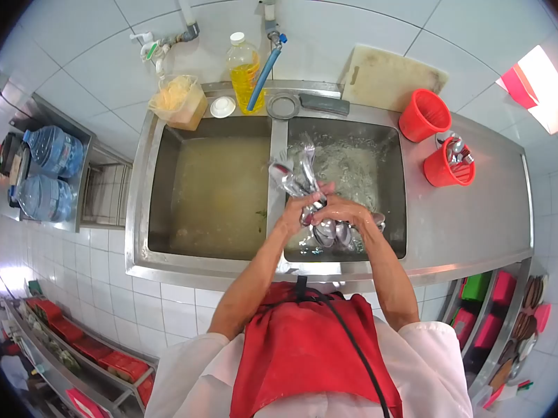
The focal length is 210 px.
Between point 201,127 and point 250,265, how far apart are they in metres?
0.544

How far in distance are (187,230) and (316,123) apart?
2.038 feet

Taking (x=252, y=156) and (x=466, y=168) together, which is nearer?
(x=466, y=168)

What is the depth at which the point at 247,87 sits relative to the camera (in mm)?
493

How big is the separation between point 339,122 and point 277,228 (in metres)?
0.494

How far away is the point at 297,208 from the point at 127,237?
0.569 m

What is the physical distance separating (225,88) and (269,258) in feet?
1.967

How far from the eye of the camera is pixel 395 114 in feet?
2.118

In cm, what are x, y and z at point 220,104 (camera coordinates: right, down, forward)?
(-19.8, -34.8, 63.7)

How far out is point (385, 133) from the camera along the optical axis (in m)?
0.745

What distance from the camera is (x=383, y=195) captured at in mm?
768

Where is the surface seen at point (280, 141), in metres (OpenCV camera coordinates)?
(0.005, -0.207, 0.636)

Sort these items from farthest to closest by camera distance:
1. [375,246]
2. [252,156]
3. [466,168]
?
[252,156] → [466,168] → [375,246]

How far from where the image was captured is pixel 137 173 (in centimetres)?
60.4

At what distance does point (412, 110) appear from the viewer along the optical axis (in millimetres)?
519

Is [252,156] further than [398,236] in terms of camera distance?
Yes

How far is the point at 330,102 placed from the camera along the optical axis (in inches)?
24.80

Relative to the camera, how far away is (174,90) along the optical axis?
1.699 ft

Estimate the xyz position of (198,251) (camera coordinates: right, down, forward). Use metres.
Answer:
(-0.300, 0.157, 0.747)

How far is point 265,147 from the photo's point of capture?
2.633 feet

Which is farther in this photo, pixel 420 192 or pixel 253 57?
pixel 420 192

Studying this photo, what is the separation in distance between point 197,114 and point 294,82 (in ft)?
1.149

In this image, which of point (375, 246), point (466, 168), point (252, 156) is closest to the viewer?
point (375, 246)
